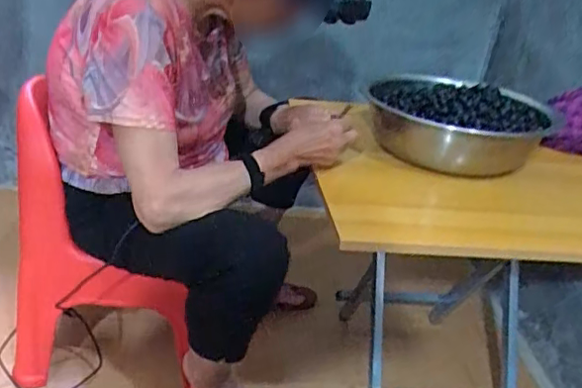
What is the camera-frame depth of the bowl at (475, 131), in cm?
107.0
